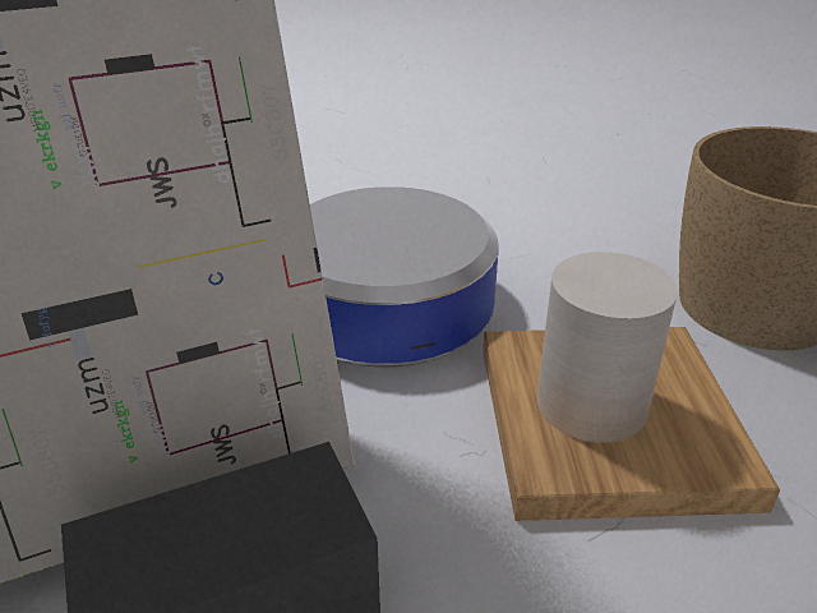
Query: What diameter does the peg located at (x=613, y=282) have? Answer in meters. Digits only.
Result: 0.03
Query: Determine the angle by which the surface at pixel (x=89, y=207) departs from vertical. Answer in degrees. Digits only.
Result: 17
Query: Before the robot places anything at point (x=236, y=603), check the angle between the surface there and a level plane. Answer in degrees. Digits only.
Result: 90
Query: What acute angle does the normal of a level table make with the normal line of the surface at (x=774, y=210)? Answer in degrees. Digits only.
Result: 89
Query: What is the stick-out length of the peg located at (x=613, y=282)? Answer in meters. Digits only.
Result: 0.05
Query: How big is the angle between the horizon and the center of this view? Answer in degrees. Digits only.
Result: 35
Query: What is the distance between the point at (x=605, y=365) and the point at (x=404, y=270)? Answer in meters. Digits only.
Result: 0.08
